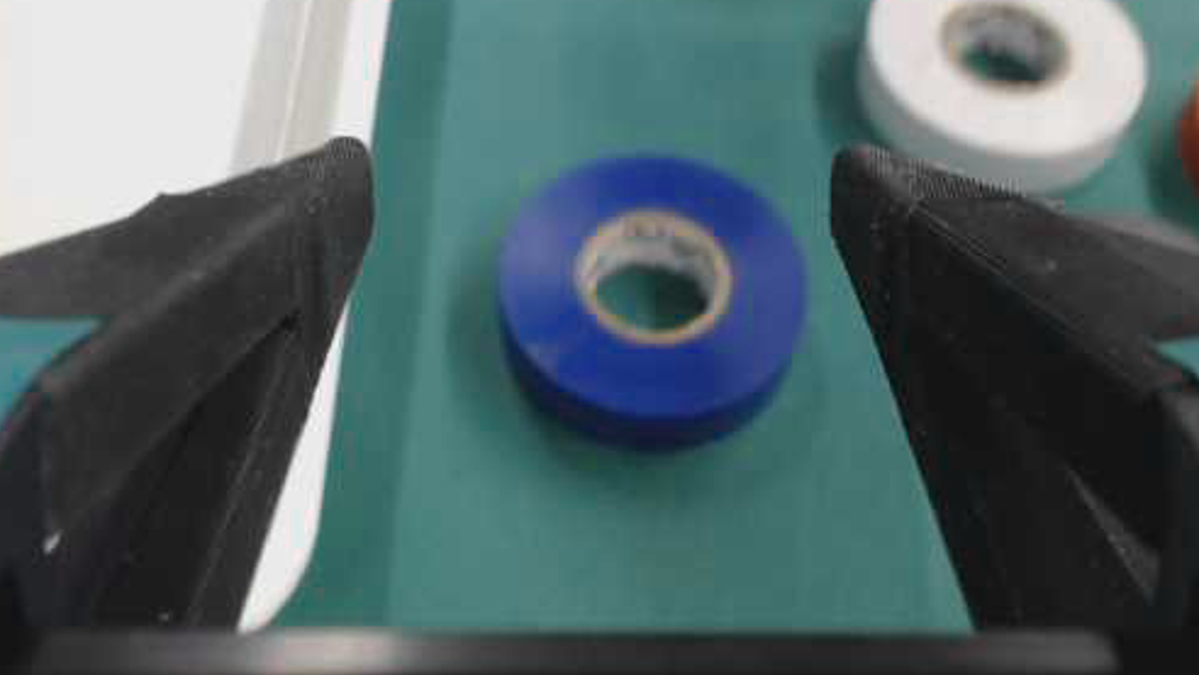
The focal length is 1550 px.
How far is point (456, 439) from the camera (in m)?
0.356
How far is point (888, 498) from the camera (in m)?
0.355
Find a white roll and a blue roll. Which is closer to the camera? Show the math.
White roll: pixel (1000, 69), depth ≈ 44.3 cm
Blue roll: pixel (642, 388), depth ≈ 35.0 cm
Comparison: 35.0 < 44.3
Closer: blue roll
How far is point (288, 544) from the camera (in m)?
0.293
